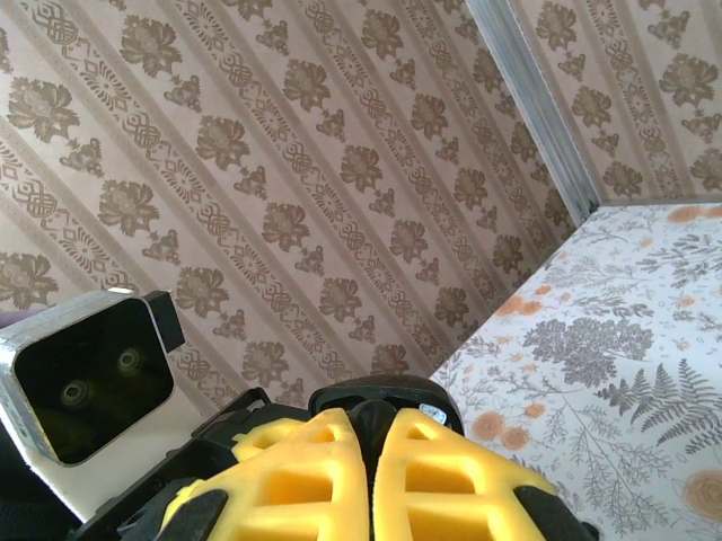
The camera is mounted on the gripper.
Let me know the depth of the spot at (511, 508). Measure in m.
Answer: About 0.058 m.
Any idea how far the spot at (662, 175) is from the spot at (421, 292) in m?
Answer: About 0.412 m.
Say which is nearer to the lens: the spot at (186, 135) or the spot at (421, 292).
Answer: The spot at (186, 135).
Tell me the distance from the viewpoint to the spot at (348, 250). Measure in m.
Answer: About 0.654 m.
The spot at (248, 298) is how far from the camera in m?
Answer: About 0.604 m.
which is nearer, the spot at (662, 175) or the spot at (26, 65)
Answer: The spot at (26, 65).
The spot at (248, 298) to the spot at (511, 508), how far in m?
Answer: About 0.575 m.
